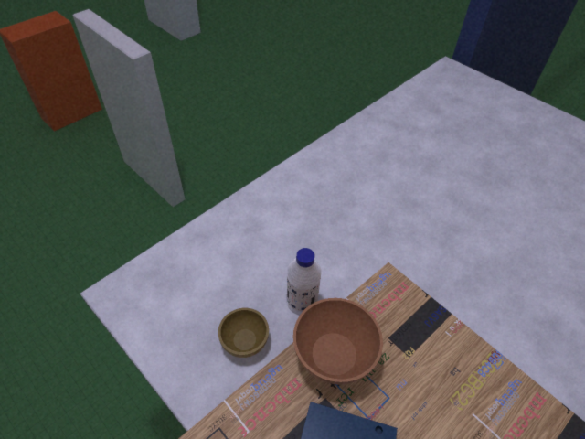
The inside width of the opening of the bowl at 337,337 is 13.5 centimeters.
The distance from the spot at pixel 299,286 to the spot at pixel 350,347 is 14.2 centimeters.
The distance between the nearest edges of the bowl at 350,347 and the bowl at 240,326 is 4.8 centimeters.
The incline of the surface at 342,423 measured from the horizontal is 0 deg.
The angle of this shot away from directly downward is 40 deg.
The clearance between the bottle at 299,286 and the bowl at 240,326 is 5.7 centimeters.
